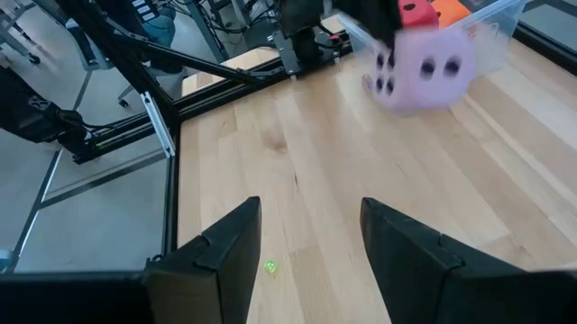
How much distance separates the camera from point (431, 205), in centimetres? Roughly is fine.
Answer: 41
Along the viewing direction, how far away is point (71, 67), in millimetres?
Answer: 3508
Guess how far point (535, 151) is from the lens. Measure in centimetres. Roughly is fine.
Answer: 41
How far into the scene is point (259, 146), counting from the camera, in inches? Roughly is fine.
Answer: 23
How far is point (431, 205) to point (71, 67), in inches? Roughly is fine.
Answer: 171
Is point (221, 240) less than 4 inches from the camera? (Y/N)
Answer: Y
